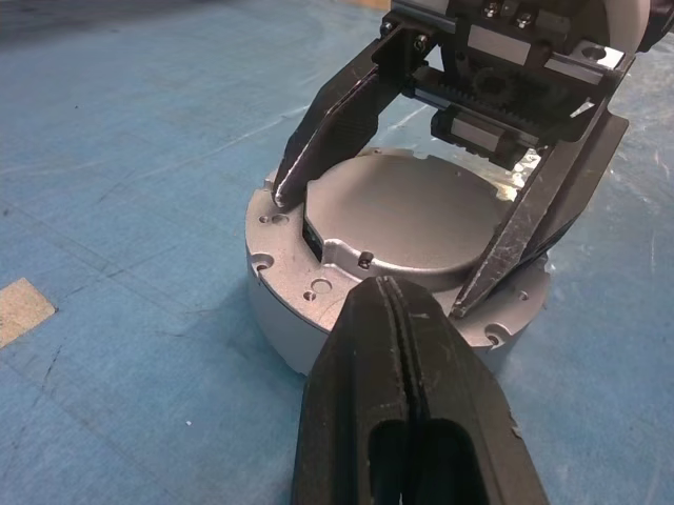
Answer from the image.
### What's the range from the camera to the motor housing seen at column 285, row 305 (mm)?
103mm.

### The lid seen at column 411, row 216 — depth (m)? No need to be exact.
0.12m.

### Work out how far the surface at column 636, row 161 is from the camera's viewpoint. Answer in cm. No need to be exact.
26cm.

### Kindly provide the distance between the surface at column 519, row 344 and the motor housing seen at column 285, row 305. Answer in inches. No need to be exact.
4in.

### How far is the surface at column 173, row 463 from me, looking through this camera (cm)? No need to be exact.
11cm.

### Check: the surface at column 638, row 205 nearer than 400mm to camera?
Yes.

